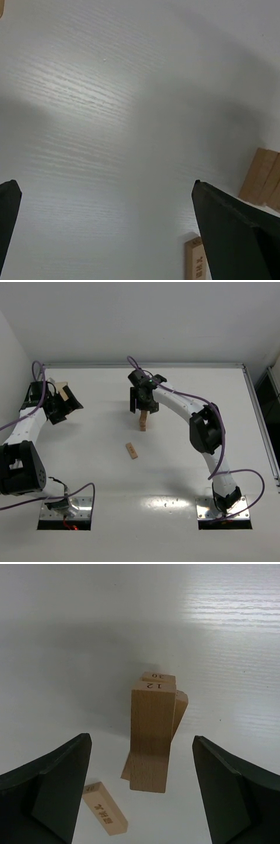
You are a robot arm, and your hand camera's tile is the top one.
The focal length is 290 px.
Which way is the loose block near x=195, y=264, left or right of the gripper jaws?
Right.
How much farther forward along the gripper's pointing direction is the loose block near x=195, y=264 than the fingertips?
Roughly 4.9 centimeters.
